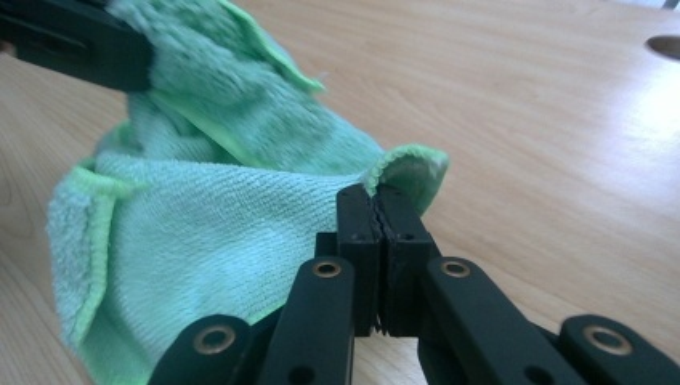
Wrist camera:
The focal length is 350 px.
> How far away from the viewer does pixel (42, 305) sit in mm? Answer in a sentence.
Pixel (42, 305) is at a depth of 165 mm.
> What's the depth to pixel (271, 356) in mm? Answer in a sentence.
The camera sees pixel (271, 356) at a depth of 49 mm.
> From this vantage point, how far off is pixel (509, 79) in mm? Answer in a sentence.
The distance between the lens and pixel (509, 79) is 270 mm.
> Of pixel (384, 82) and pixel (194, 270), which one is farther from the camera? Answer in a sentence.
When pixel (194, 270) and pixel (384, 82) are compared by camera distance, the farther is pixel (384, 82).
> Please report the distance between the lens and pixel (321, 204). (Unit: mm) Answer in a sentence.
The camera depth at pixel (321, 204) is 111 mm.
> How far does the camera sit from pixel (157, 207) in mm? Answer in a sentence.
The distance from the camera to pixel (157, 207) comes out to 114 mm.
